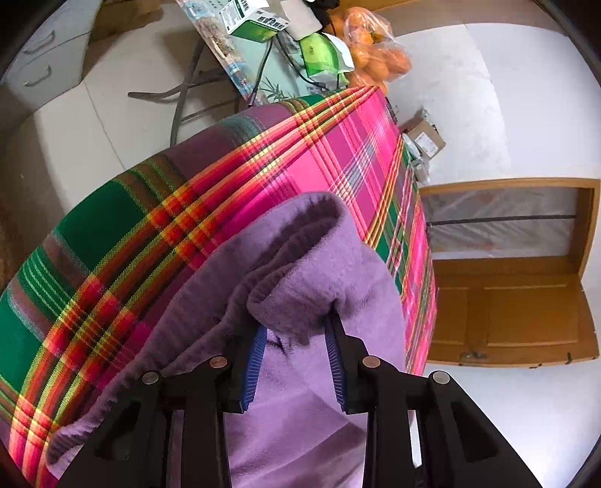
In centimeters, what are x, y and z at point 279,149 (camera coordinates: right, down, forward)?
(-1.4, -7.6, 15.0)

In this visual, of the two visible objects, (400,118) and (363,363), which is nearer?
(363,363)

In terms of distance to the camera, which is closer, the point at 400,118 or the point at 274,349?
the point at 274,349

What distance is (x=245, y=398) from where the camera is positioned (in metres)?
0.068

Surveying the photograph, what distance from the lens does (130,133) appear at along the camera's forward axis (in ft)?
1.828

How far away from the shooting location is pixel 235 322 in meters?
0.105

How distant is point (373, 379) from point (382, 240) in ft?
0.785

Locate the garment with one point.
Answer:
[300,270]

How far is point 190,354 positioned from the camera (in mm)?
92

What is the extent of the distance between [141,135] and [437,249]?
2.228m

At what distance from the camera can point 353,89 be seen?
26.0cm

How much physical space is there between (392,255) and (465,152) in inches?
48.98

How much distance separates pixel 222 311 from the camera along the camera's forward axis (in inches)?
4.34

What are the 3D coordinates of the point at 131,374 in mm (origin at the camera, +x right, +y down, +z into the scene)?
(-73, 50, 72)

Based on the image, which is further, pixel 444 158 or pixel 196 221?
pixel 444 158

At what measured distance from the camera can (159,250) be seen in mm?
92

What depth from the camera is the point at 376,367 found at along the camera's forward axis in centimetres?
7.4

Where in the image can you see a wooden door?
(515, 293)

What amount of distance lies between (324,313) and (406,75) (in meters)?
1.416
